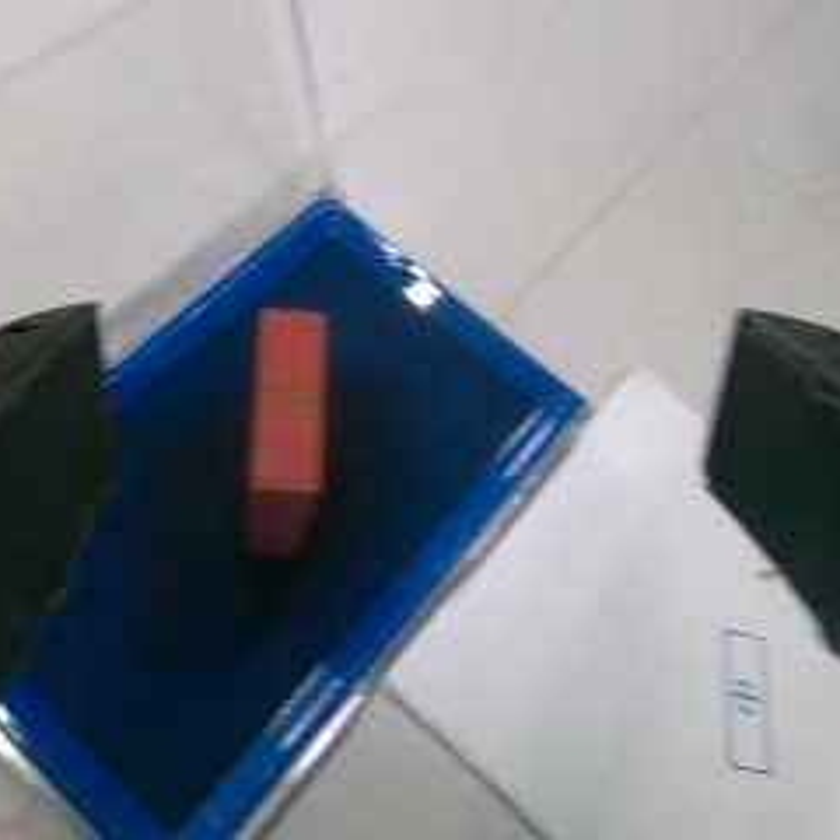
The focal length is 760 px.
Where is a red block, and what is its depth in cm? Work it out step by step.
Location: (288, 428)
Edges: (250, 434), (327, 434)
Span in pixels = 327 - 250 = 77 px
True span: about 1.2 cm
Depth = focal length * true span / span in pixels = 760 * 1.2 / 77 = 11.8 cm
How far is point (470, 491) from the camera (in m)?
0.165
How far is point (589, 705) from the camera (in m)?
0.163
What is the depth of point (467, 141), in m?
0.229
